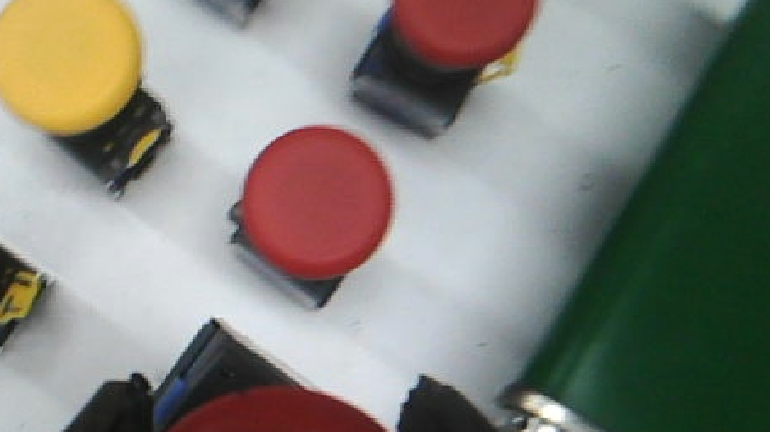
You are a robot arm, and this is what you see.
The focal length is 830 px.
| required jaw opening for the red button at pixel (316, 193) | 4 cm |
